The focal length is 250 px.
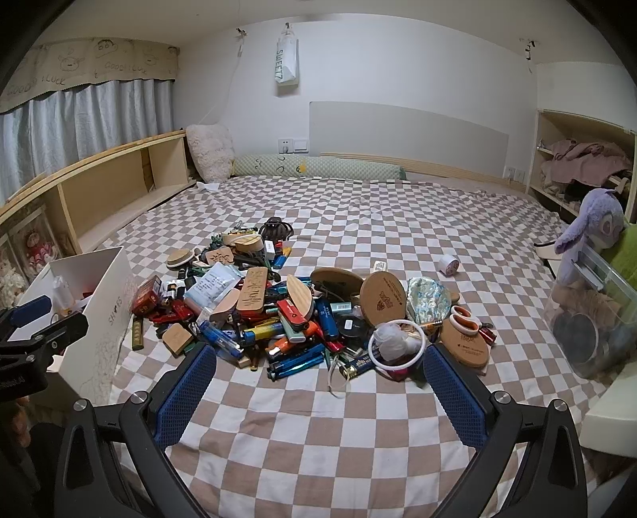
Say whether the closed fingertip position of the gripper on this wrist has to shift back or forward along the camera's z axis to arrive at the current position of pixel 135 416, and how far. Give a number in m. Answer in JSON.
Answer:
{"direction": "back", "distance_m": 0.078}

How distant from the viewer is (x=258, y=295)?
0.397 meters

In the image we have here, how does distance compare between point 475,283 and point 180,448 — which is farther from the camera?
point 475,283

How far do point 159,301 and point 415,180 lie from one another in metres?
1.203

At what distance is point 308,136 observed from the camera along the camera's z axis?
3.862 ft

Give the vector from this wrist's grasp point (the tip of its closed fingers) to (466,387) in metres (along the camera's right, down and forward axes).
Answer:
(0.052, 0.004, -0.058)

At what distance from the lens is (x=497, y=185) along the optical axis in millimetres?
1098

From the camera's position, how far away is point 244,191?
0.987 metres

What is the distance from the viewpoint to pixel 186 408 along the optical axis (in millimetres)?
73

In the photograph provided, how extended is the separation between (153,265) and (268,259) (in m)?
0.316

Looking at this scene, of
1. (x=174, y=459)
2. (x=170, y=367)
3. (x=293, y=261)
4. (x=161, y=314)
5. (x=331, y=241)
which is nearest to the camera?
(x=174, y=459)

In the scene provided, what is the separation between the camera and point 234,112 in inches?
44.31

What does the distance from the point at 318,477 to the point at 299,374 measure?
0.481ft

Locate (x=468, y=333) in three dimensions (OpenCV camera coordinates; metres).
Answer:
(0.226, 0.089, 0.322)

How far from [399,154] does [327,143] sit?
39.1 cm

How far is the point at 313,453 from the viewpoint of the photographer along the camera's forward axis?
0.220 m

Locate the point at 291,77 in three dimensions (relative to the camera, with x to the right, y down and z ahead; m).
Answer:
(-0.140, -0.958, 0.909)

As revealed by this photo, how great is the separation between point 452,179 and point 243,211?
1.078 meters

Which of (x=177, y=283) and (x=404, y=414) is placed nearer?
(x=404, y=414)

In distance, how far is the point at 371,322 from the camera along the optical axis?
35.3cm

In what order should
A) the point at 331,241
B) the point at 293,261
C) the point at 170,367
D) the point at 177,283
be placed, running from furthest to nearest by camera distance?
the point at 331,241 → the point at 293,261 → the point at 177,283 → the point at 170,367

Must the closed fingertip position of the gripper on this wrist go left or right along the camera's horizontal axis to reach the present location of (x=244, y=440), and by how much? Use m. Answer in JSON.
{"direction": "left", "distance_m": 0.088}

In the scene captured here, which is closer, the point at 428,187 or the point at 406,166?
the point at 428,187

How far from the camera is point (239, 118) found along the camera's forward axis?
44.97 inches

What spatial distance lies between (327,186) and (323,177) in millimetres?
152

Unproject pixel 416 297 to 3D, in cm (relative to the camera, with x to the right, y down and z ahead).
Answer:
(15.7, 3.8, 38.3)

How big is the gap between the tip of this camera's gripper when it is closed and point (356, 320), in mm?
246
